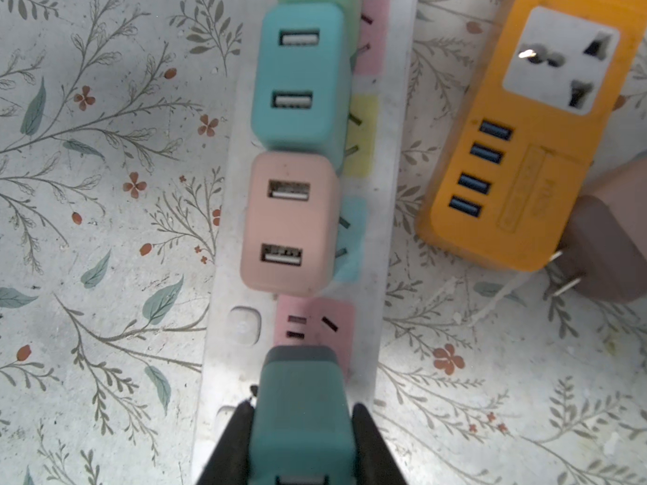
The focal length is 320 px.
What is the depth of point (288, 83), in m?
0.098
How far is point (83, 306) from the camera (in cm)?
18.8
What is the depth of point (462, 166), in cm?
13.0
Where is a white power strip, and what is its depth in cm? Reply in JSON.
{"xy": [243, 309], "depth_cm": 14.4}
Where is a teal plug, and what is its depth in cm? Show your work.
Location: (303, 455)
Edges: (251, 437), (354, 437)
Size in pixels = 354 - 251 = 103 px
Real size ≈ 2.5 cm
Depth = focal length × real size / size in pixels = 320 × 2.5 / 103 = 7.8 cm
